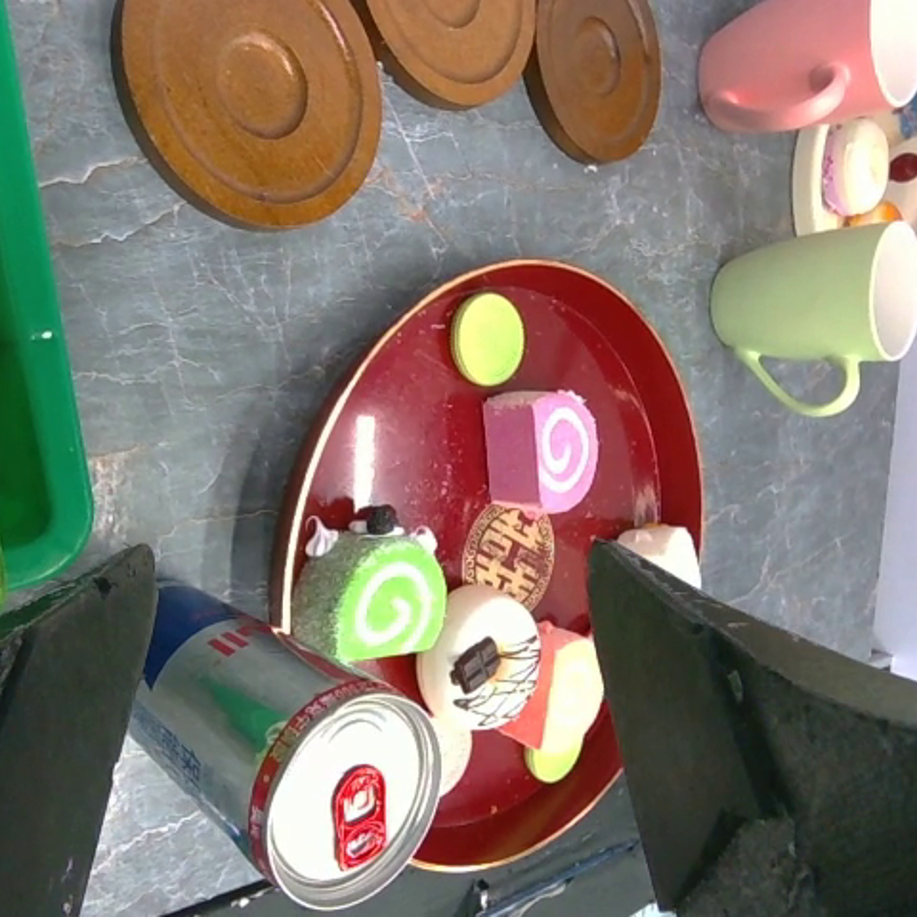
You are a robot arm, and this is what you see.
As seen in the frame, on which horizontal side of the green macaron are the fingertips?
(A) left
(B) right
A
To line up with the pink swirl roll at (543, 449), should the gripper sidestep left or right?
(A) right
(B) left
A
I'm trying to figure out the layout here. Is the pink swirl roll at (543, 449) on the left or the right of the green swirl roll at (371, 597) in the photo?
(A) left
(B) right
B
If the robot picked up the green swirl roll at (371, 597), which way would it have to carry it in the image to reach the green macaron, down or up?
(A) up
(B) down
A
